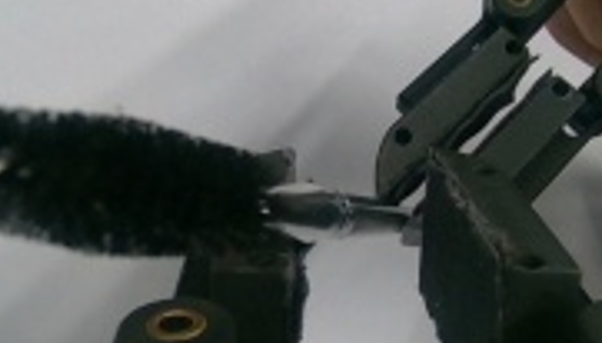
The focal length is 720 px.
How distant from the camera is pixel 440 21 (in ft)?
1.28

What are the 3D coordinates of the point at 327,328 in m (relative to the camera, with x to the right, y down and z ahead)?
(0.008, 0.050, 0.230)

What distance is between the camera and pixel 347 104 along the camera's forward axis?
0.31 metres

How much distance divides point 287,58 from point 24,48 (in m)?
0.11

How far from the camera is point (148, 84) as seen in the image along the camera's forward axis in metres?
0.27

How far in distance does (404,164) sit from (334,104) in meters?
0.17

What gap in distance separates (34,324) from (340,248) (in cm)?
10.6

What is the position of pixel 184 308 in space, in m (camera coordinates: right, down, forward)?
(-0.012, 0.014, 0.075)

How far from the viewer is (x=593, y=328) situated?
0.07 meters

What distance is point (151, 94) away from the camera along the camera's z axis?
0.27m

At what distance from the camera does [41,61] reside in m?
0.26

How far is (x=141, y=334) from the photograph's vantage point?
7.1 centimetres

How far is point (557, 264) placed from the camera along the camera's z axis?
0.08 m

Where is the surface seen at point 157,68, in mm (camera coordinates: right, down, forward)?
(-55, -40, 278)

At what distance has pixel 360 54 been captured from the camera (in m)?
0.34

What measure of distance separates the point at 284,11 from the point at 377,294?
15.1 centimetres

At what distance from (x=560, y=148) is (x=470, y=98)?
0.02 m
